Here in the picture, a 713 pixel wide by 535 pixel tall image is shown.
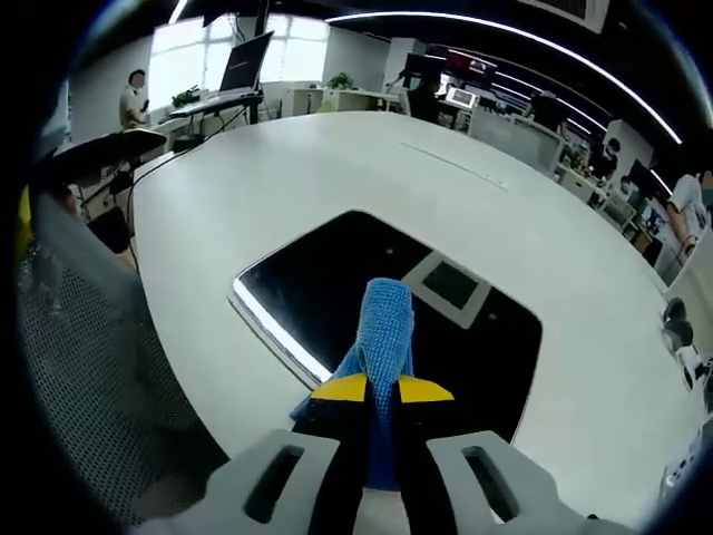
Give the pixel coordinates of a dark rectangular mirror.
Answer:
[334,290]

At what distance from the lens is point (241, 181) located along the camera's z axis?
0.947ft

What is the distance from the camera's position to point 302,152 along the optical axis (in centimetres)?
39.4

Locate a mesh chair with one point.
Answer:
[100, 379]

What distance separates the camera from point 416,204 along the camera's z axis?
293 mm

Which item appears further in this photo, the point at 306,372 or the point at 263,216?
the point at 263,216

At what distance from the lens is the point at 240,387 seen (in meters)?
0.113

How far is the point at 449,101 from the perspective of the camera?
2.204 metres

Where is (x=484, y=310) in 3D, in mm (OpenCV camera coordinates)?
(94, 32, 175)

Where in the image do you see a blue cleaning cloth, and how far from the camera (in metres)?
(382, 334), 0.108 metres

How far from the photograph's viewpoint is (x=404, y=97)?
65.76 inches

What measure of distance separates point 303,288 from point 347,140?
441mm

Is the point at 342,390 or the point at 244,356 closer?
the point at 342,390

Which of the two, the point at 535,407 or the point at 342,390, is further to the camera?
the point at 535,407

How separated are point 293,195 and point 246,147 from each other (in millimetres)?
278

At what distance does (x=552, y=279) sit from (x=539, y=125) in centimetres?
164.3

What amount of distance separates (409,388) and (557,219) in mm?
540

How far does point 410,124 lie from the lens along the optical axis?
82.5 cm

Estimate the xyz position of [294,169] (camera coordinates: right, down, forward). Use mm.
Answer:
(-115, -156, 326)

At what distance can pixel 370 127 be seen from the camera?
2.108ft
